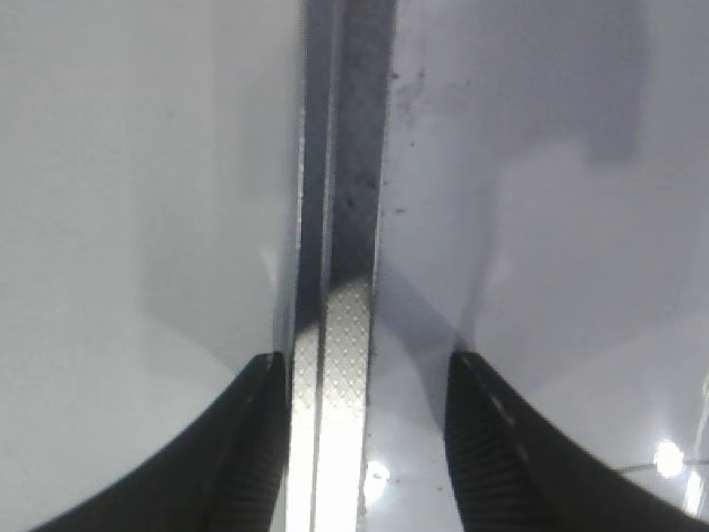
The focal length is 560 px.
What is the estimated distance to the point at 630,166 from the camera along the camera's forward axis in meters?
0.112

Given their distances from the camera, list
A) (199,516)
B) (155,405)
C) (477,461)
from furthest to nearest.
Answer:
1. (155,405)
2. (477,461)
3. (199,516)

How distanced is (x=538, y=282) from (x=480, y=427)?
0.124 ft

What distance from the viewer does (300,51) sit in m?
0.101

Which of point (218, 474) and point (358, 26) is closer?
point (218, 474)

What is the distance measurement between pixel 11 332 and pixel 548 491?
0.339 ft

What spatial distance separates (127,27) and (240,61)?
0.020 metres

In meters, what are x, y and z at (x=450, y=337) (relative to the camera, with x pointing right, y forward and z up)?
(0.020, 0.119, -0.015)

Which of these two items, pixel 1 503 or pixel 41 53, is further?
pixel 1 503

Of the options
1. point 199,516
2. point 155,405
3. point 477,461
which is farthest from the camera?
point 155,405

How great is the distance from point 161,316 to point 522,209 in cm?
7.7

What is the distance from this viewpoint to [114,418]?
0.400 feet

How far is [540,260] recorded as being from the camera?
0.381 feet

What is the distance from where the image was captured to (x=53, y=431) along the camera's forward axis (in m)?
0.122

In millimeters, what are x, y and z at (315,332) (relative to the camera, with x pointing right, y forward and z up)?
(-8, 116, -14)

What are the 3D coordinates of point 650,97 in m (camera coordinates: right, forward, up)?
(0.057, 0.108, 0.033)

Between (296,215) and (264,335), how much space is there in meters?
0.027

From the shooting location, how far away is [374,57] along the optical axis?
0.330 feet

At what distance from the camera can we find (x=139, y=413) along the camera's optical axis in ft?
0.401

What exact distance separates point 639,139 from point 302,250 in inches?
2.76

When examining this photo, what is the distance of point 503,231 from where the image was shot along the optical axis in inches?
4.46

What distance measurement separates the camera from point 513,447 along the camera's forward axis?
0.268ft

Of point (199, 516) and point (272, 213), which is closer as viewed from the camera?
point (199, 516)
